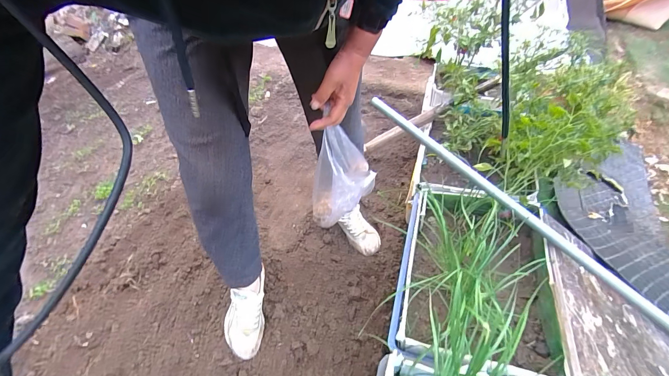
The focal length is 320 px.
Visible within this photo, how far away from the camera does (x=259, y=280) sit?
87.2 centimetres

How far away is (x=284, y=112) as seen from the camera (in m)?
1.680

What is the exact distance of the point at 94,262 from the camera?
1.053 metres

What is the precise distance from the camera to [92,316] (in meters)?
0.929

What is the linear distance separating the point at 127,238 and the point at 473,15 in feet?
4.949

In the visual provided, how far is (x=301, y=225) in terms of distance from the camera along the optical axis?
3.764 ft

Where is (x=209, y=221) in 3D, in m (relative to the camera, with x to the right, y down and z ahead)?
(-0.252, 0.067, 0.634)

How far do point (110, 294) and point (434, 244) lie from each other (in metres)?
0.982

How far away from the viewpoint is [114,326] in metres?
0.915

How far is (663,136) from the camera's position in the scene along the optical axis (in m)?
1.372

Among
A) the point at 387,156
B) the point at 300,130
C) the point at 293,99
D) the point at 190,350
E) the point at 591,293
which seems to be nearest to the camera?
the point at 591,293

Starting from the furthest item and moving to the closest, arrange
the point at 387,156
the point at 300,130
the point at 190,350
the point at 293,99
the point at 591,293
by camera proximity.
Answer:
1. the point at 293,99
2. the point at 300,130
3. the point at 387,156
4. the point at 190,350
5. the point at 591,293

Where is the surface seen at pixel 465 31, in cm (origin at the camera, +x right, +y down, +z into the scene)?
(50.3, -60.2, 122.3)

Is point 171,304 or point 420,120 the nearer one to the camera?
point 171,304

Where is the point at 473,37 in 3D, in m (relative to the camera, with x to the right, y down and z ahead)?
(0.523, -0.570, 1.205)

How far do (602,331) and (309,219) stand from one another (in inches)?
33.12

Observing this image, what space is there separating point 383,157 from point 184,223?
830mm

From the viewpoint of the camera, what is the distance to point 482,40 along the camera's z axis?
46.95 inches

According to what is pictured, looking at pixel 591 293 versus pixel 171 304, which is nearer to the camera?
pixel 591 293

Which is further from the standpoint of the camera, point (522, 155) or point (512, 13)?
point (512, 13)

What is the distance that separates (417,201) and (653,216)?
926 mm

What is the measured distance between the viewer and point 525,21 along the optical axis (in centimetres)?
111.7

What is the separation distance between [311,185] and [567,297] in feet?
2.922
